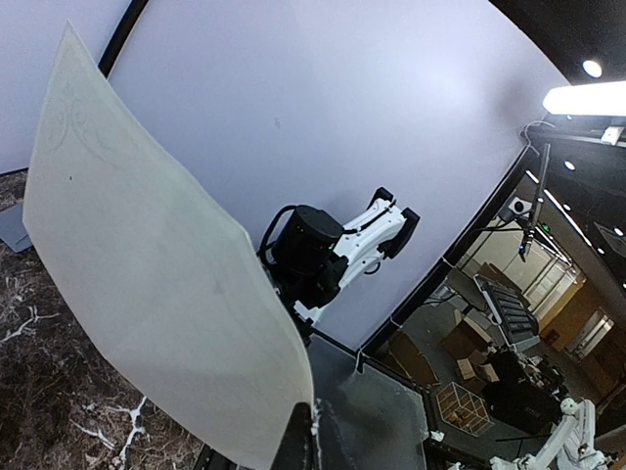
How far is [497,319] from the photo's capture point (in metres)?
0.59

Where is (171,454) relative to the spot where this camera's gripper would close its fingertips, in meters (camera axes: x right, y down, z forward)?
(-0.190, 0.253, 0.286)

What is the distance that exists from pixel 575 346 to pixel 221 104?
6.31 metres

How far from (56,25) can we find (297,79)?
569mm

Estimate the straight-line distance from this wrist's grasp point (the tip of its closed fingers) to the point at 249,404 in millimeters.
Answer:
36

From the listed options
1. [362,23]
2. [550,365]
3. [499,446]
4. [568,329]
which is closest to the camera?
[362,23]

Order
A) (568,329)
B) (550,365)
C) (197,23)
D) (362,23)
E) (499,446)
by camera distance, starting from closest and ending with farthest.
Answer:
(362,23)
(197,23)
(499,446)
(550,365)
(568,329)

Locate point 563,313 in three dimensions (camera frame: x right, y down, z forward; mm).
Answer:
(4398, 1313, 4417)

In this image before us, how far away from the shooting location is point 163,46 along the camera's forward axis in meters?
0.70

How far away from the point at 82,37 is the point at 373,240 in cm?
80.0

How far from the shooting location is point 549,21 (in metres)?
1.60

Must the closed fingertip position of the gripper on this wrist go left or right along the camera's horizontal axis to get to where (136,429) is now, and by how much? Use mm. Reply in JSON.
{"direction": "left", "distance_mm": 239}

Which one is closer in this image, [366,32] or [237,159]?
[366,32]

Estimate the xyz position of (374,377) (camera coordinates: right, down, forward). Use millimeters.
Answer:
(187, 380, 840)

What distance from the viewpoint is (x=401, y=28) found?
0.62 metres

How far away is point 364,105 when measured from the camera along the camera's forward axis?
68.7cm

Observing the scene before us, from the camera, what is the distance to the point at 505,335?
56.9 centimetres

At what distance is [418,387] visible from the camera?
3.026 feet

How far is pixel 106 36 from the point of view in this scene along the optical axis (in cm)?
65.4

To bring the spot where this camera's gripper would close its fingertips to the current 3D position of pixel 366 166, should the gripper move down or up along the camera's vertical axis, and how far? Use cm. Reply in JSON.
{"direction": "up", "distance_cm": 20.8}

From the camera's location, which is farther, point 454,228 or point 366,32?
point 454,228

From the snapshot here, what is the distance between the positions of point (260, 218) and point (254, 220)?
1.6cm

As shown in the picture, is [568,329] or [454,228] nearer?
[454,228]

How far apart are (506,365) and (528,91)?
3295 millimetres

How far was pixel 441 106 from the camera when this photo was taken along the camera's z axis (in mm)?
662

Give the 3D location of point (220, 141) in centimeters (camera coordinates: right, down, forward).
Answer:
(-19.8, -22.3, 75.5)

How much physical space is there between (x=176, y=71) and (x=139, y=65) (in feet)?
0.40
